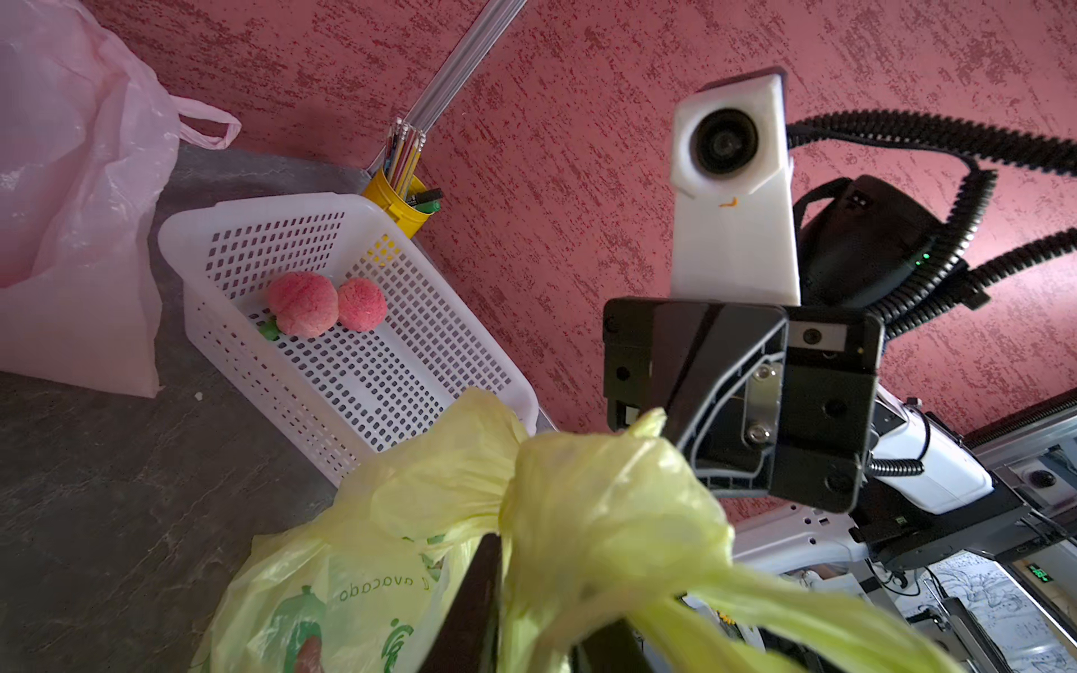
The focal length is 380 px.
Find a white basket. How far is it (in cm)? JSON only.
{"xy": [349, 391], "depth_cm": 42.7}
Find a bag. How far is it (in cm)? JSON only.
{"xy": [91, 127], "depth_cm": 22.2}
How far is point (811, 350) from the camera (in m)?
0.14
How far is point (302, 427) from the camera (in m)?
0.32
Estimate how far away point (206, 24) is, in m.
0.38
